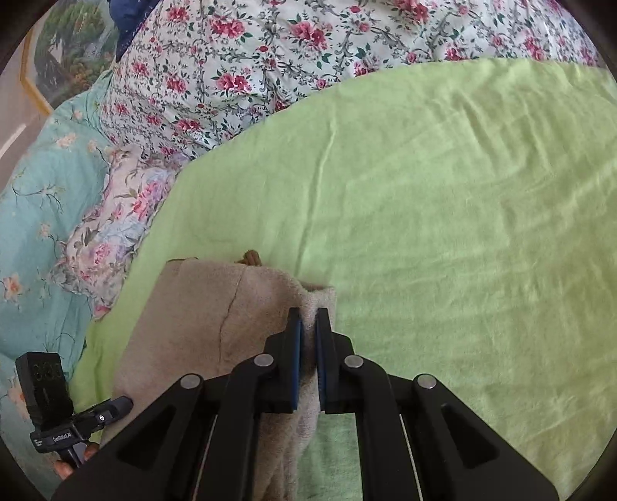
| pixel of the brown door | can't see any brown door |
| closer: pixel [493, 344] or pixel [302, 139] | pixel [493, 344] |
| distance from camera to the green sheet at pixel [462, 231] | 13.0 centimeters |
